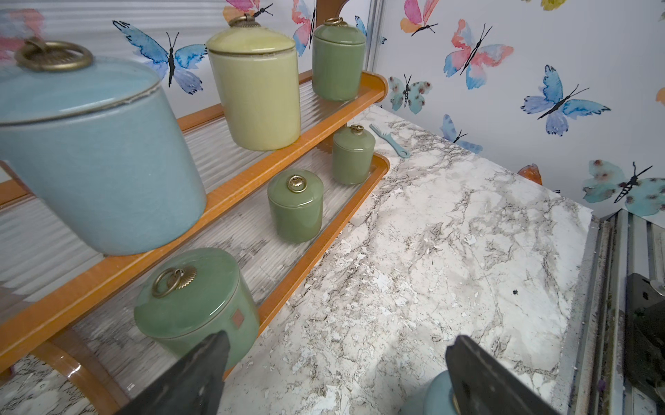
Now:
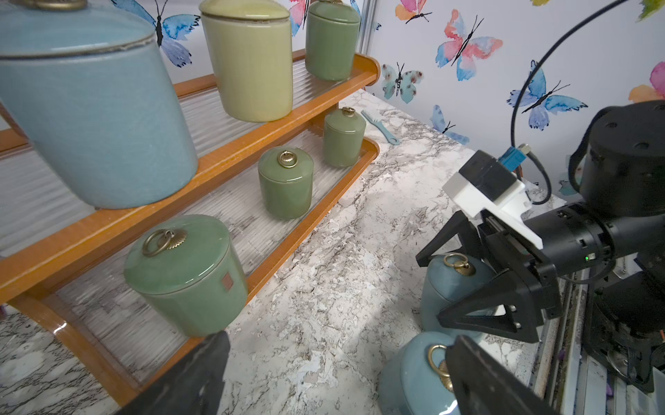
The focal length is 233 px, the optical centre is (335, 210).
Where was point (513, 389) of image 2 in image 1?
on the gripper
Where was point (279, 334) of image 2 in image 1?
[292, 367]
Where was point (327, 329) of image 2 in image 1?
[342, 360]
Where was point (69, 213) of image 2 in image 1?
[79, 260]
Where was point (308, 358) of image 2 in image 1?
[323, 394]
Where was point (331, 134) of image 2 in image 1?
[340, 153]
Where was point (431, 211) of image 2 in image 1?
[446, 227]
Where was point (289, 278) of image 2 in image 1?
[301, 305]
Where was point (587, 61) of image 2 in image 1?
[606, 63]
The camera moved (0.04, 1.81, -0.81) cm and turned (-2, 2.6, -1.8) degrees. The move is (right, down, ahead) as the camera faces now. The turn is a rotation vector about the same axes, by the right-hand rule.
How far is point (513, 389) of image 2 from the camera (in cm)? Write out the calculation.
Match in image 1: it moves with the camera, so can't triangulate
Depth by eye ≈ 6.5 cm
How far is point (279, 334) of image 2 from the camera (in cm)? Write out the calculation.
Match in image 1: (292, 367)
Lens distortion: small, but non-square pixels can throw off triangulation
Depth by eye ≈ 26.4 cm
